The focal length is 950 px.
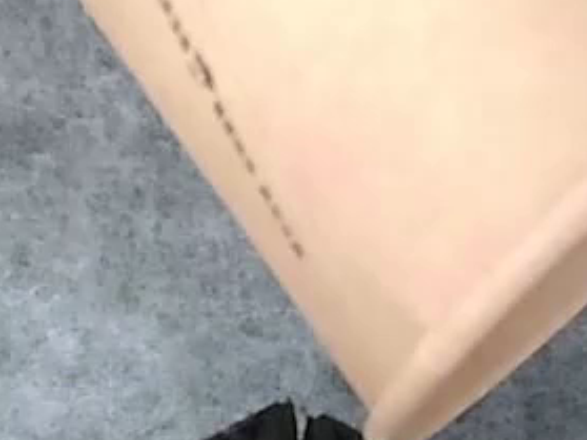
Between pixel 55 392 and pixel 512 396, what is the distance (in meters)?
0.067

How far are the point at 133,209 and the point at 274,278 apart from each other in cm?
2.3

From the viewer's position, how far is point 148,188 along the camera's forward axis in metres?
0.145

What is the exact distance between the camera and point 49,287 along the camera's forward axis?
0.470 ft

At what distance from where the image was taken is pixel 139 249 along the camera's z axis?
0.472 feet

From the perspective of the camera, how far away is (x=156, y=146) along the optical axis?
0.147 metres

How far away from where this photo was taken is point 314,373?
139 millimetres

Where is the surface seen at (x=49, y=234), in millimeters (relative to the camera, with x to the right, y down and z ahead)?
(-36, 2, 145)

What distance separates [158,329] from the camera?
0.142 meters

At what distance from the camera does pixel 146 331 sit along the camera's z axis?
0.464 ft

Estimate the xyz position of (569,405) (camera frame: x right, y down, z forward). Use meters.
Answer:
(0.041, 0.027, 0.136)

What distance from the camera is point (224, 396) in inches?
5.48

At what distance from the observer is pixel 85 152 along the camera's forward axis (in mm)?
147

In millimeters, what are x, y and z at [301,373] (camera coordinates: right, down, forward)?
(1, 23, 139)
